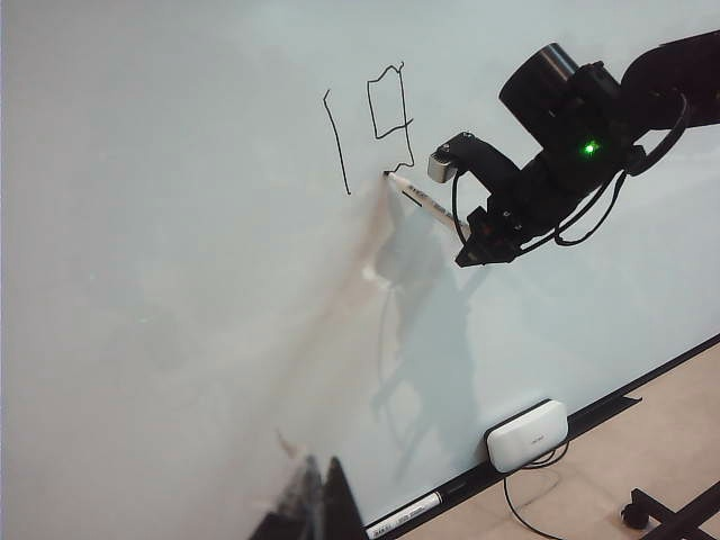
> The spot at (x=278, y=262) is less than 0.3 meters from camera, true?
No.
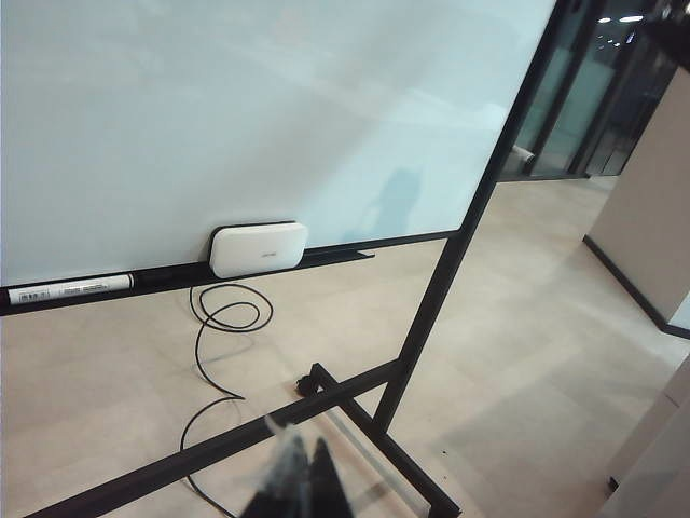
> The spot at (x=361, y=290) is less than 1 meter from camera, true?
No.
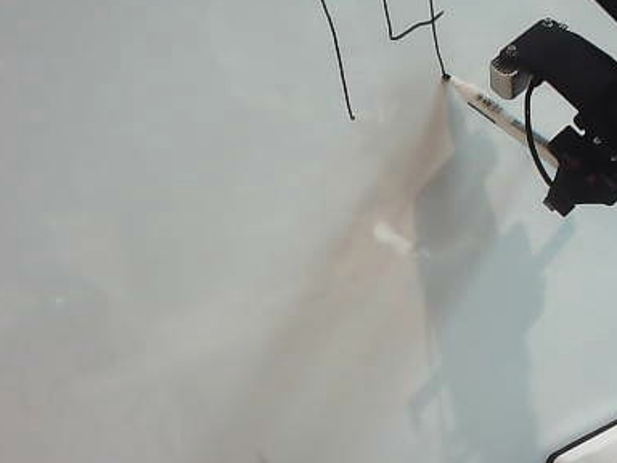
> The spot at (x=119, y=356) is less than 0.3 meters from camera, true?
No.
